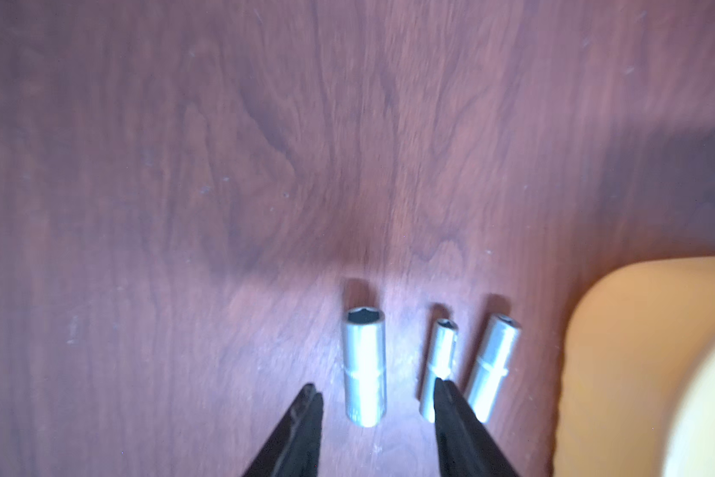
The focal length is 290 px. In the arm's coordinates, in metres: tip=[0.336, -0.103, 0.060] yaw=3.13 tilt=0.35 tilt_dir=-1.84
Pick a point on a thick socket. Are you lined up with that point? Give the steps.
Thick socket: at (362, 363)
Spot straight below the gripper: (376, 337)
Error right in the image ≈ -0.006 m
Error up in the image ≈ -0.011 m
Image right, in the arm's axes = (cos(yaw), sin(yaw)) = (cos(3.13), sin(3.13)) = (-1.000, 0.012)
Image up, in the arm's axes = (-sin(yaw), cos(yaw)) = (-0.012, -1.000)
Move = error right × image right + error up × image up = -0.006 × (-1.000, 0.012) + (-0.011) × (-0.012, -1.000) = (0.006, 0.011) m
New position = tip + move = (0.336, -0.103) + (0.006, 0.011) = (0.342, -0.092) m
Distance to move = √(0.006² + 0.011²) = 0.013 m
Lined up (within 0.02 m)? 0.013 < 0.02, so yes
